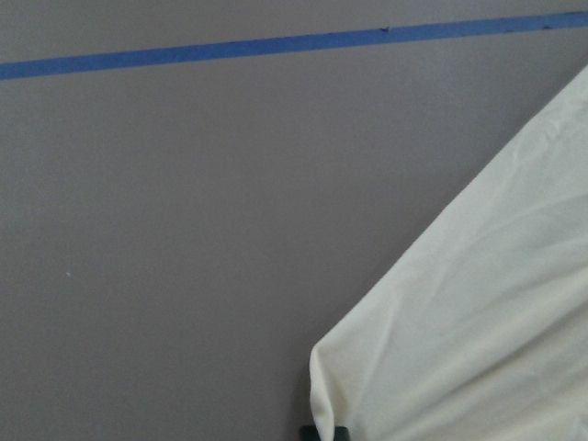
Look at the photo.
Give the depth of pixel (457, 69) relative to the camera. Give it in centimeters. 21.9 centimeters
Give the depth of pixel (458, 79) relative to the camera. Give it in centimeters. 21.7 centimeters
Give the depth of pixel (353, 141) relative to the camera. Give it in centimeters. 20.3 centimeters
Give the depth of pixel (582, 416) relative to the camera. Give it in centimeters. 16.3 centimeters
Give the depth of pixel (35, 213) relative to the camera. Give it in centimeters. 18.7 centimeters
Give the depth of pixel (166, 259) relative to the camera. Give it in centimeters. 18.2 centimeters
